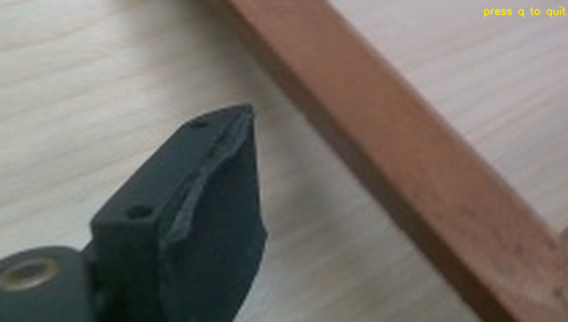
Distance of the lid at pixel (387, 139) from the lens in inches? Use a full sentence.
The lid at pixel (387, 139) appears at a camera distance of 3.8 inches.
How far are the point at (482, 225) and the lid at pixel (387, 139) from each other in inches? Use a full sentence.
The segment joining the point at (482, 225) and the lid at pixel (387, 139) has a length of 0.8 inches.
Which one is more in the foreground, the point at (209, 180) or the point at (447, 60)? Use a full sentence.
In the comparison between the point at (209, 180) and the point at (447, 60), the closer to the camera is the point at (209, 180).
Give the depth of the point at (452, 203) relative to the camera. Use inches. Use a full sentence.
The point at (452, 203) has a depth from the camera of 3.6 inches.
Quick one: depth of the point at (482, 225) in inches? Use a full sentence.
The point at (482, 225) lies at roughly 3.5 inches from the camera.
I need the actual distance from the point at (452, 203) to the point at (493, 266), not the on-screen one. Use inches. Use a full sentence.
The point at (493, 266) lies at a distance from the point at (452, 203) of about 0.4 inches.
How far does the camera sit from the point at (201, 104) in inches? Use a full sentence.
The depth of the point at (201, 104) is 5.8 inches.
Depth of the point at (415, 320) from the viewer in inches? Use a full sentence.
In this image, the depth of the point at (415, 320) is roughly 5.3 inches.
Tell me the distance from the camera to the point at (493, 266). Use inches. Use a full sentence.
The depth at the point at (493, 266) is 3.3 inches.
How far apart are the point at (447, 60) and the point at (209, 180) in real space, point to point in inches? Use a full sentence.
The direct distance between the point at (447, 60) and the point at (209, 180) works out to 4.3 inches.
